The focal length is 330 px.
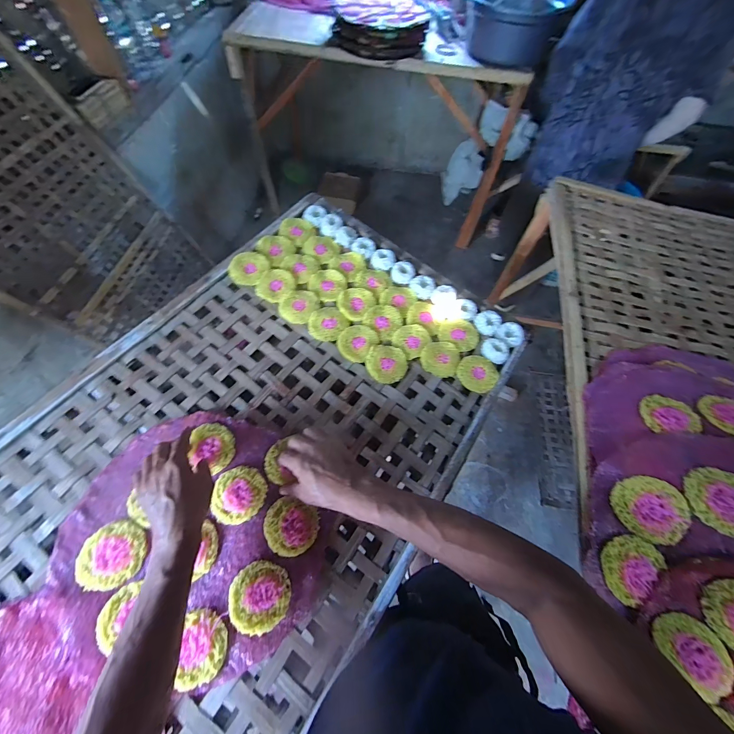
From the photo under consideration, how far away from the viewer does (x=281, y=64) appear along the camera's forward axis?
1773 millimetres

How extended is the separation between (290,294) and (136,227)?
0.94 meters

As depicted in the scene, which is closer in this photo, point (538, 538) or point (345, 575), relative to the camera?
point (345, 575)

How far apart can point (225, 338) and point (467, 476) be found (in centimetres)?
114.5

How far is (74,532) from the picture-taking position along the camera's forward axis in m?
0.45

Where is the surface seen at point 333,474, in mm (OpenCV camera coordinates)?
(-44, 141, 432)

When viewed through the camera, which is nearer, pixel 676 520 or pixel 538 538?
pixel 676 520

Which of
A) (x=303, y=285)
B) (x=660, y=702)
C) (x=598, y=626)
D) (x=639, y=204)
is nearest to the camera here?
(x=660, y=702)

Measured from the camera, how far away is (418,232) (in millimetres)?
2279

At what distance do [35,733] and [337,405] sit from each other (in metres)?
0.51

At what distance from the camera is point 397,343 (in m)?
0.65

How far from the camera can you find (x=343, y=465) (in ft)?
1.46

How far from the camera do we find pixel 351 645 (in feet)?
1.36

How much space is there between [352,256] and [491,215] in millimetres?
1652

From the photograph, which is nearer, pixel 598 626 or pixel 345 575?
pixel 598 626

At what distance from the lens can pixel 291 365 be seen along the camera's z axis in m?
0.61

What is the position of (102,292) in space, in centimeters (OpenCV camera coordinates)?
(-87.7, -24.6, 109.4)

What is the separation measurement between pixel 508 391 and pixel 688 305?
923 mm

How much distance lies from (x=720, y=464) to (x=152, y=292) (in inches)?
61.99

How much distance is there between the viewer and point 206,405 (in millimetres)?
556

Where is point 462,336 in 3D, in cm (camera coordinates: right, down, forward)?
(19.0, -6.1, 66.2)

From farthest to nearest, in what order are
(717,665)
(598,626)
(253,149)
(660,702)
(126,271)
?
(253,149) > (126,271) > (717,665) > (598,626) > (660,702)

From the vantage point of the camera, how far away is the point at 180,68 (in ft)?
4.50
